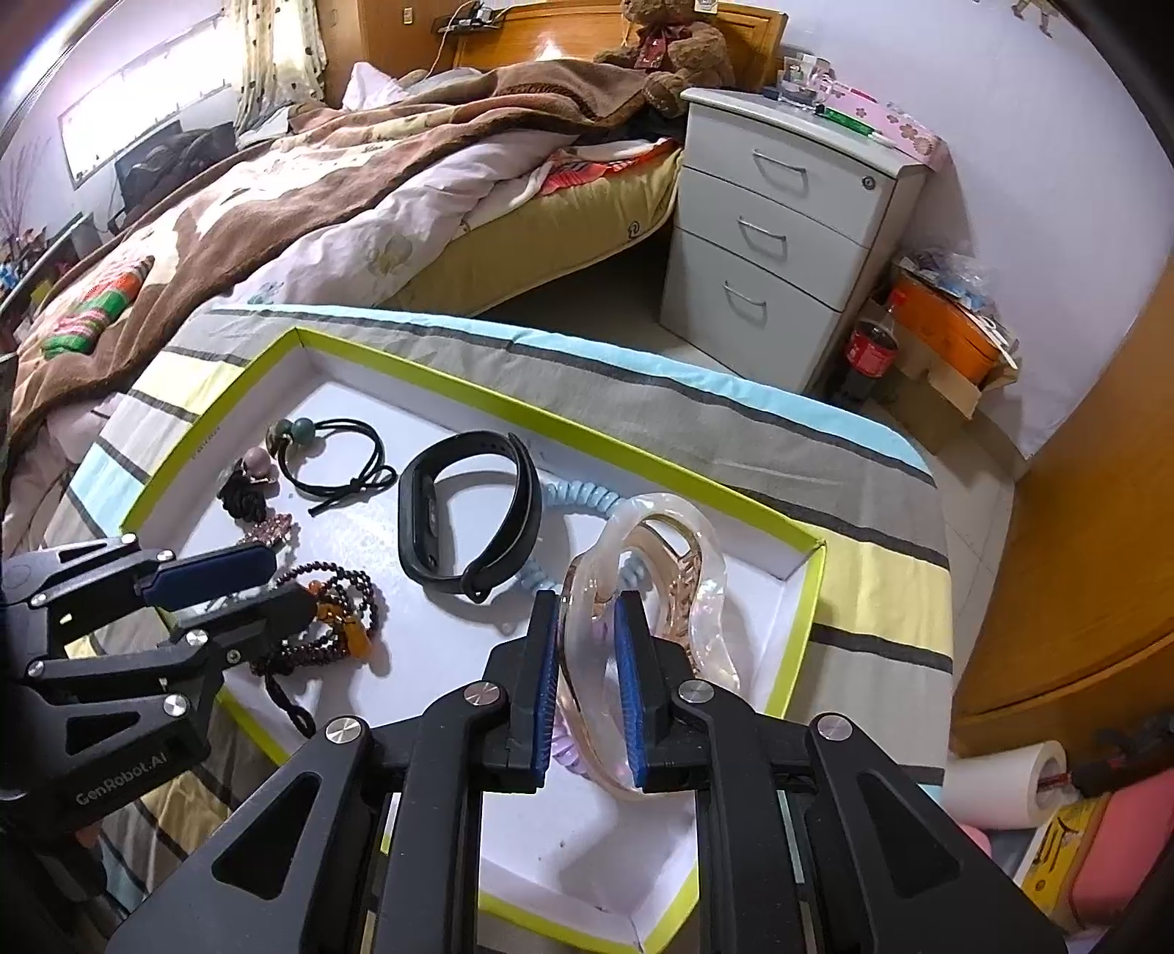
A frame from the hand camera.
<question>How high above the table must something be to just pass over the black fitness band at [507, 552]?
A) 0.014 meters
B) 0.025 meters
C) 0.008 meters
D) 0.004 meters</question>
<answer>B</answer>
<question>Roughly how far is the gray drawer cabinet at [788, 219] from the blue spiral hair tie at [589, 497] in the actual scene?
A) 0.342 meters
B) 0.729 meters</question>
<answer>B</answer>
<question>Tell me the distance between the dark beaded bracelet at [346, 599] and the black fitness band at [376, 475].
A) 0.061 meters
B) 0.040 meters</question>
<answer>A</answer>
